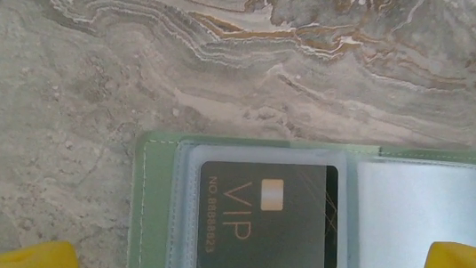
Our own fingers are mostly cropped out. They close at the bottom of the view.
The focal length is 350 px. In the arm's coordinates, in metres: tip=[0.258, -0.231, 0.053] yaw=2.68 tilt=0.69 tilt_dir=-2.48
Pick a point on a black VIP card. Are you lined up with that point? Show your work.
Black VIP card: at (264, 255)
Where the gripper would land, going straight down: (220, 244)
Gap right in the image ≈ 0.017 m
Gap up in the image ≈ -0.004 m
Image right, in the arm's axes = (cos(yaw), sin(yaw)) = (cos(2.68), sin(2.68)) = (-0.895, 0.445)
Image up, in the arm's axes = (-sin(yaw), cos(yaw)) = (-0.445, -0.895)
Move = gap right × image right + gap up × image up = 0.017 × (-0.895, 0.445) + (-0.004) × (-0.445, -0.895) = (-0.013, 0.011) m
Goal = tip + move = (0.258, -0.231) + (-0.013, 0.011) = (0.245, -0.220) m
Distance to move = √((-0.013)² + 0.011²) = 0.017 m
Lined up (within 0.02 m)? 0.017 < 0.02, so yes
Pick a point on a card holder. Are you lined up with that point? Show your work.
Card holder: at (148, 228)
Where the gripper would land, going straight down: (220, 244)
Gap right in the image ≈ -0.024 m
Gap up in the image ≈ 0.006 m
Image right, in the arm's axes = (cos(yaw), sin(yaw)) = (cos(2.68), sin(2.68)) = (-0.895, 0.445)
Image up, in the arm's axes = (-sin(yaw), cos(yaw)) = (-0.445, -0.895)
Move = gap right × image right + gap up × image up = -0.024 × (-0.895, 0.445) + 0.006 × (-0.445, -0.895) = (0.019, -0.016) m
Goal = tip + move = (0.258, -0.231) + (0.019, -0.016) = (0.277, -0.247) m
Distance to move = √(0.019² + (-0.016)²) = 0.025 m
Lined up (within 0.02 m)? 0.025 ≥ 0.02, so no
